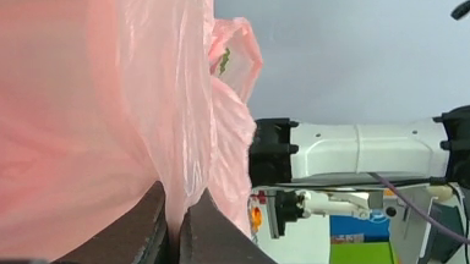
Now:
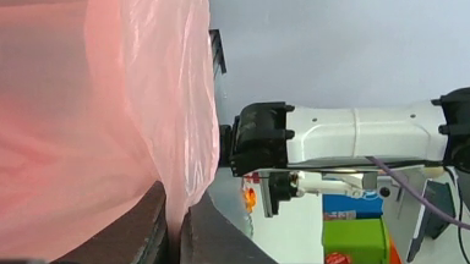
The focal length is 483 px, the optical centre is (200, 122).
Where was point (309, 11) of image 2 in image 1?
[312, 31]
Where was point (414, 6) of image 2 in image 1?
[415, 26]
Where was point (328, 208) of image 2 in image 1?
[336, 231]
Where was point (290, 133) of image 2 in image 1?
[294, 148]
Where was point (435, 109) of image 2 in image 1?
[436, 126]
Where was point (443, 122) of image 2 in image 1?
[445, 138]
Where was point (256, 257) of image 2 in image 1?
on the gripper
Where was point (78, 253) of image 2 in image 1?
on the gripper
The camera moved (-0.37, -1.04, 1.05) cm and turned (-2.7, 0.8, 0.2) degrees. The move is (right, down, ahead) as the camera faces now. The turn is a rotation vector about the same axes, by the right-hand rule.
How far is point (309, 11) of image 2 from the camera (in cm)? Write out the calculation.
Match in image 1: (312, 31)
Lens distortion: small
Without the rotation = (312, 31) rotated by (2.7, -0.8, -0.2) degrees = (306, 7)
Shift in y = 7 - 11 = -4 px, too small to triangulate
Depth by eye: about 86.2 cm
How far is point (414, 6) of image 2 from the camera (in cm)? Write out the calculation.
Match in image 1: (415, 26)
Lens distortion: small
Without the rotation = (415, 26) rotated by (2.7, -0.8, -0.2) degrees = (409, 2)
Shift in x = 409 - 414 = -5 px, too small to triangulate
Depth by eye: about 82.1 cm
